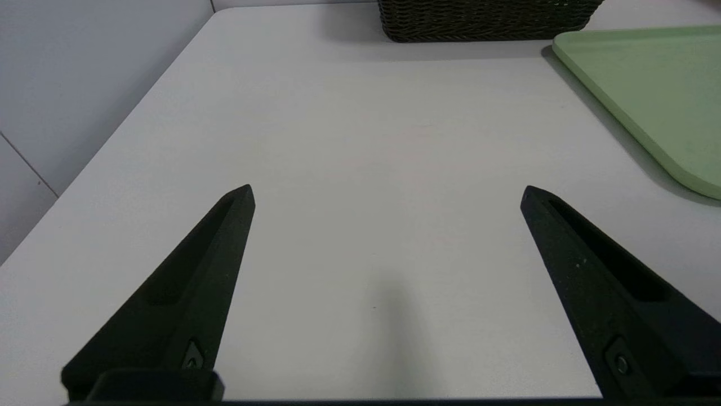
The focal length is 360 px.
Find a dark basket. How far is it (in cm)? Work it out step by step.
Location: (419, 20)
Endpoints: (382, 21), (587, 21)
Size in the image = 587 - 382 = 205 px
True size ~ 23.6 cm
Depth = focal length * true size / size in the image = 360 * 23.6 / 205 = 41.4 cm
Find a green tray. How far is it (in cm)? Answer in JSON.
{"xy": [649, 69], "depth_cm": 36.2}
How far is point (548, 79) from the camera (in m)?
0.360
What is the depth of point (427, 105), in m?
0.335
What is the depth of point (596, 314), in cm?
8.4
